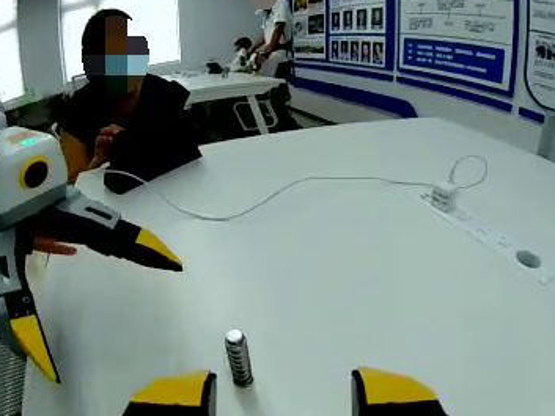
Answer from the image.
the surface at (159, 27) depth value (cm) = 383.8
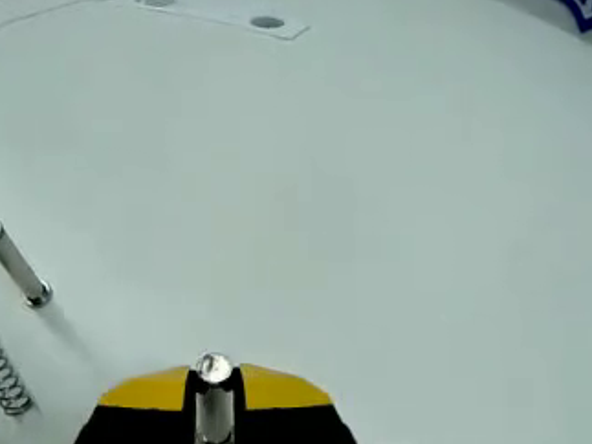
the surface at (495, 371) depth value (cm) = 17.7
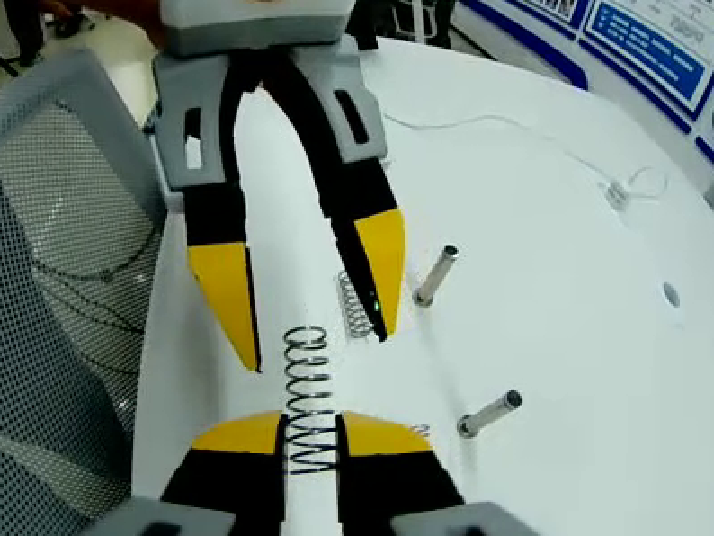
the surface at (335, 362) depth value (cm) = 25.1
